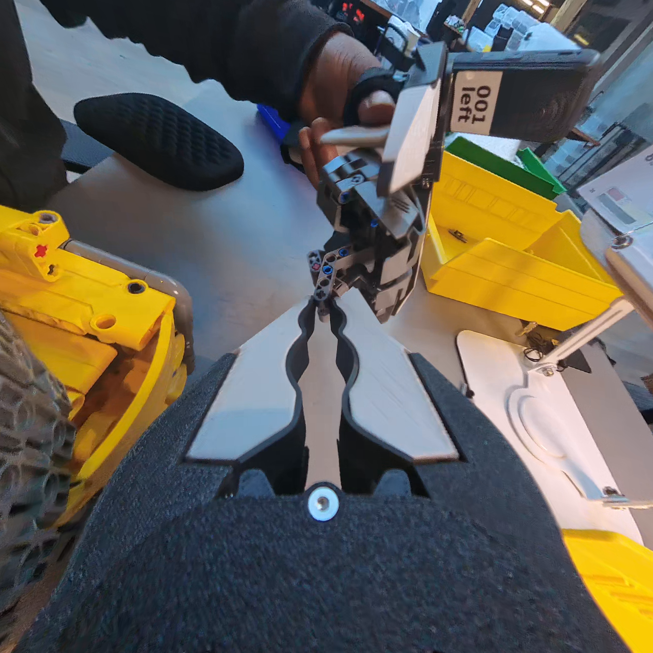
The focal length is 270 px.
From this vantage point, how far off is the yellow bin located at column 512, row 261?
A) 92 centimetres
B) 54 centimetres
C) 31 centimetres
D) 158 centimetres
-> C)
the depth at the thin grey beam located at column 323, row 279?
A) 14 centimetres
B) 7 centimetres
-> A)
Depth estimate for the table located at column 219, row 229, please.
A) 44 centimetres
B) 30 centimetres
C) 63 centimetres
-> B)
